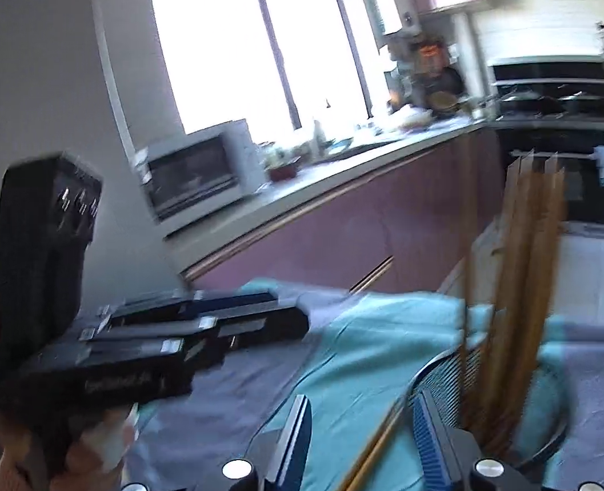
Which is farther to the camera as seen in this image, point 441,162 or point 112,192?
point 441,162

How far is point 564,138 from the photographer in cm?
163.8

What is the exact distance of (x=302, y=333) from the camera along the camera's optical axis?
157 mm

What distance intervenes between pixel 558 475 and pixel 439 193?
5.067ft

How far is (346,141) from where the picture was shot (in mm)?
1799

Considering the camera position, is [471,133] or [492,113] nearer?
[471,133]

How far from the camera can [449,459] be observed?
6.7cm

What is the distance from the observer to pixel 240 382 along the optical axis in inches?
14.54

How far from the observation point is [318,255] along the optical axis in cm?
99.3

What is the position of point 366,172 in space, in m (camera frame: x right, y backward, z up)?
(0.204, -1.142, 0.245)

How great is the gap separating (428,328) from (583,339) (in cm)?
16.2

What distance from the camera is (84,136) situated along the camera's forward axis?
1.581 ft

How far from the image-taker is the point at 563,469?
0.150m

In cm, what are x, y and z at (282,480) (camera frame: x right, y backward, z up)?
(-0.6, -6.8, -5.3)

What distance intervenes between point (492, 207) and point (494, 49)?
4.255 ft

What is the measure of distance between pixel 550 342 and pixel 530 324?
0.164m

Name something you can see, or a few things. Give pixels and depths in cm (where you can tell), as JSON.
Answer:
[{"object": "microwave", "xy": [199, 167], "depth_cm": 94.3}, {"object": "holder", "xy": [547, 430]}]
